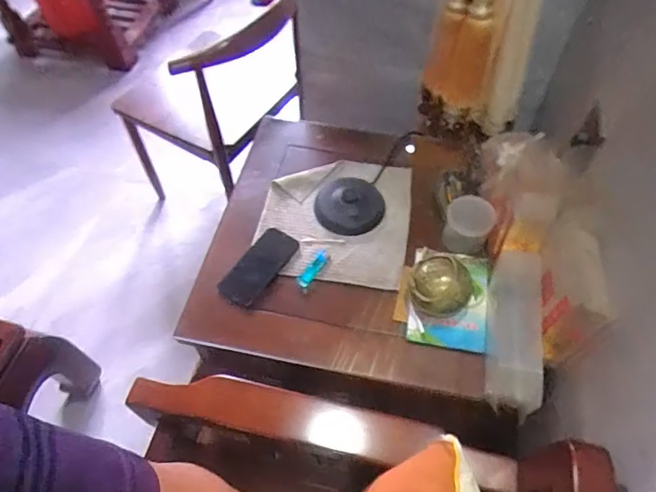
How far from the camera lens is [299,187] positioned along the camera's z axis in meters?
0.994

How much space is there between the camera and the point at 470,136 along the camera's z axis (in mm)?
1101

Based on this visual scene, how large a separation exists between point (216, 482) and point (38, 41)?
7.828 feet

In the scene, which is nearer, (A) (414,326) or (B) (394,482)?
(B) (394,482)

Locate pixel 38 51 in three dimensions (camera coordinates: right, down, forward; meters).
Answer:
(-1.259, -0.850, 2.111)

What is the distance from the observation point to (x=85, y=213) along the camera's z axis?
1.733 meters

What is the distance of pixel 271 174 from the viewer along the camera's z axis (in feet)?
3.309

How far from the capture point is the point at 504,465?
2.136 feet

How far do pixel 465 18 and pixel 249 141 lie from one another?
0.609 meters

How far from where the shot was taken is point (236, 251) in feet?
3.085

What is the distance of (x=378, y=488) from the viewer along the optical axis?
621 mm

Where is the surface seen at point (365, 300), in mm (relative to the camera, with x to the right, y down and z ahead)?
(64, 94, 830)

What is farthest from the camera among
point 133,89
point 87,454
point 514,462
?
point 133,89

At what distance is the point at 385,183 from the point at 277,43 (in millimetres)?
439

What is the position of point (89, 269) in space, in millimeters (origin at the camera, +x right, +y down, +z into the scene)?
(-849, 85, 1727)

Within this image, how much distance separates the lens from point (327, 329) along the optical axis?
0.824m

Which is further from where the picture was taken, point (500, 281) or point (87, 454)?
point (500, 281)

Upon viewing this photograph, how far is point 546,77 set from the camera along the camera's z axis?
3.288 feet

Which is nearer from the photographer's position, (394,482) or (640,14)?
(394,482)

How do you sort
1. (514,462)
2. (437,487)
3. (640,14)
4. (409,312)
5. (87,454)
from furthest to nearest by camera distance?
1. (640,14)
2. (409,312)
3. (514,462)
4. (437,487)
5. (87,454)

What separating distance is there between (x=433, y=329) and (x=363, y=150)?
1.452ft

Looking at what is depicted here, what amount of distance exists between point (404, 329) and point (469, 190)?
0.295m

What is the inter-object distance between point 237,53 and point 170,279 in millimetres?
804
